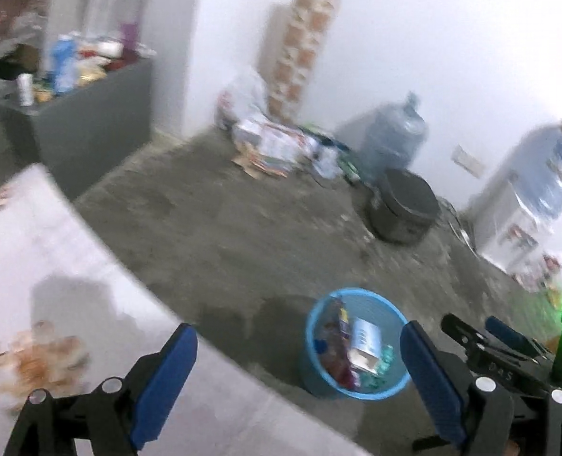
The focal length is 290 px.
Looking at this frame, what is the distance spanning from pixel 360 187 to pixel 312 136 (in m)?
0.346

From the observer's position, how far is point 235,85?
1.281 metres

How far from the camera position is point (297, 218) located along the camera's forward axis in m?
1.089

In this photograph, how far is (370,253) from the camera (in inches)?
41.28

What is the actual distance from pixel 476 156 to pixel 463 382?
1.529 m

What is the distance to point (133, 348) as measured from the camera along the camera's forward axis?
0.707 ft

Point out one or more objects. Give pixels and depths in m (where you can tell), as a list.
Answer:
- blue mesh waste basket (317, 377)
- white flowered table (61, 308): 0.217 m

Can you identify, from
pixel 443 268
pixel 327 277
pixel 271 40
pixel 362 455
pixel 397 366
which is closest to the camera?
pixel 362 455

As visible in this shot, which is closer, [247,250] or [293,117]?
[247,250]

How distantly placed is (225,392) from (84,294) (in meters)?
0.166

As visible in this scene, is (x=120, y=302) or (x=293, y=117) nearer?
(x=120, y=302)

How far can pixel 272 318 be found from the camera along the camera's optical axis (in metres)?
0.796

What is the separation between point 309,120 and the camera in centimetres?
155.3

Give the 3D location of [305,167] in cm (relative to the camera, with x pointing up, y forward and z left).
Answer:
(27.1, 128.0, -10.7)

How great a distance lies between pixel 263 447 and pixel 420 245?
115.4 centimetres

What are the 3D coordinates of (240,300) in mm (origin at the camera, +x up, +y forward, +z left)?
(-204, 812, 118)

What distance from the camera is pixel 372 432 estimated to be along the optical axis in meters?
0.608

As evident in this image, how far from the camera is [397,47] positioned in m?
1.096
